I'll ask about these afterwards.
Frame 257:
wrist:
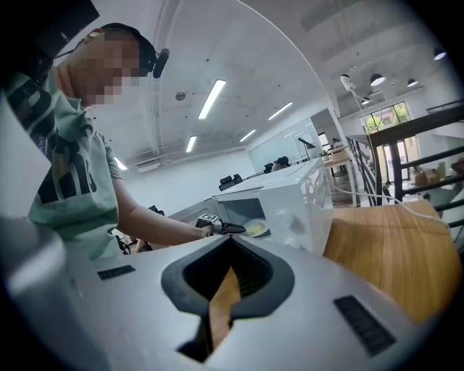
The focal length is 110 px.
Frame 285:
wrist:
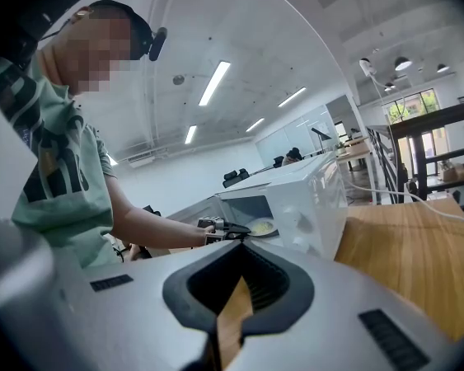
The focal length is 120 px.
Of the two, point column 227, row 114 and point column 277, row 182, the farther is point column 227, row 114.
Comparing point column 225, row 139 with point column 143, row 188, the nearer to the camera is point column 143, row 188.
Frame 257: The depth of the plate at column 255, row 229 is 0.47 m.
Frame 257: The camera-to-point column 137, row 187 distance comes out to 4.04 m.
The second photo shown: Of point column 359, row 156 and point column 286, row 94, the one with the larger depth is point column 286, row 94.
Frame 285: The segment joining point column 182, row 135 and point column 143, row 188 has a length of 2.71 m.
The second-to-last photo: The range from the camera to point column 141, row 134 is 2.76 m.
